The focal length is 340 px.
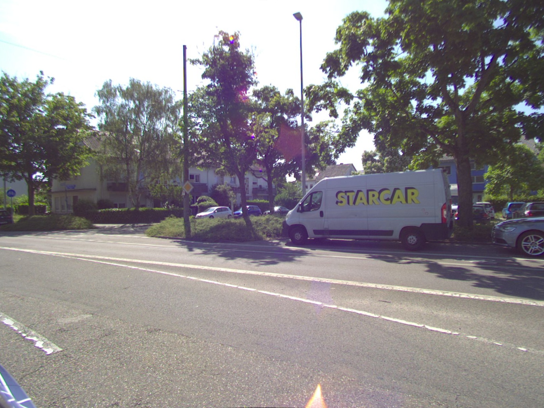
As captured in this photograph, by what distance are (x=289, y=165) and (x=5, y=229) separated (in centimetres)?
2214

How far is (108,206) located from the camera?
109 feet

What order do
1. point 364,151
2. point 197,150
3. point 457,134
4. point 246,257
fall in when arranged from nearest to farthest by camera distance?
point 246,257 → point 457,134 → point 197,150 → point 364,151

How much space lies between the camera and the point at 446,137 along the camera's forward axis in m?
14.1

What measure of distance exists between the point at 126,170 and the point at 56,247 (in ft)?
64.3

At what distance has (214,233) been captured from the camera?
15948 mm

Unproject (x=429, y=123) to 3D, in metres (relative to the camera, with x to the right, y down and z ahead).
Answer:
(6.00, -2.97, 13.04)

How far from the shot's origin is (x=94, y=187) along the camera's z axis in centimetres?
3463

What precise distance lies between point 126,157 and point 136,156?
5.60 ft

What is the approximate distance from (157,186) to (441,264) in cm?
3207

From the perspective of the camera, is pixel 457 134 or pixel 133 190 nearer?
pixel 457 134

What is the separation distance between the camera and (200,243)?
14999 mm

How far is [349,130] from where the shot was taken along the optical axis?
591 inches

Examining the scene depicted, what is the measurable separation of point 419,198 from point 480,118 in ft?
13.4

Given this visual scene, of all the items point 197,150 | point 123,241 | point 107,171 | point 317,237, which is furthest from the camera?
point 107,171

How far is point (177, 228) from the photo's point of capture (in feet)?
56.9

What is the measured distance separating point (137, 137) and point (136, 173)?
340 cm

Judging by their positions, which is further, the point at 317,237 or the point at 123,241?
the point at 123,241

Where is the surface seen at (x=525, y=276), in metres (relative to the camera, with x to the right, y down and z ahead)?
(4.89, 1.37, 6.65)

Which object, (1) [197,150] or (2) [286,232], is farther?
(1) [197,150]

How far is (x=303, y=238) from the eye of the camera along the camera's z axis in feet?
41.6

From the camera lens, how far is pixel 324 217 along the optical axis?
12099 mm

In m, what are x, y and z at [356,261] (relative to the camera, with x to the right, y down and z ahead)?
(2.19, 1.45, 8.85)
